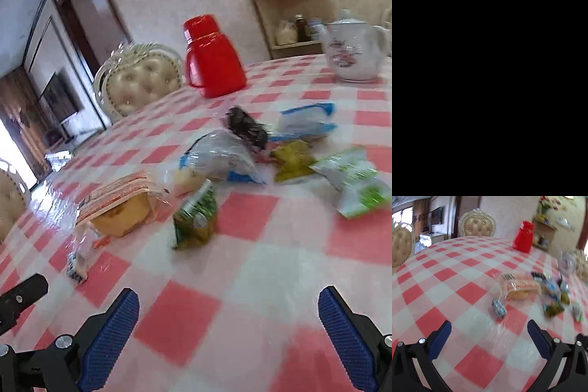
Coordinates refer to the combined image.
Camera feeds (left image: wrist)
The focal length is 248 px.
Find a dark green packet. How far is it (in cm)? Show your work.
Location: (197, 221)
Endpoints: (173, 215), (216, 214)
Apparent size = sqrt((216 - 173)**2 + (215 - 214)**2) = 43 px
Physical size ~ 3.7 cm
Depth = focal length * physical size / apparent size = 248 * 3.7 / 43 = 21.3 cm
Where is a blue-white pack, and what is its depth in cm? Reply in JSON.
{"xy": [304, 119], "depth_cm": 27.6}
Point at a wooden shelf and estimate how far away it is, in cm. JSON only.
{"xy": [289, 17], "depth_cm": 94.0}
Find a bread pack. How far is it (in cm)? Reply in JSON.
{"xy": [119, 206], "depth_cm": 24.3}
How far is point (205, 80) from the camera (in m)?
0.566
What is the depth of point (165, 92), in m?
1.213
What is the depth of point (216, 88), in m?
0.577
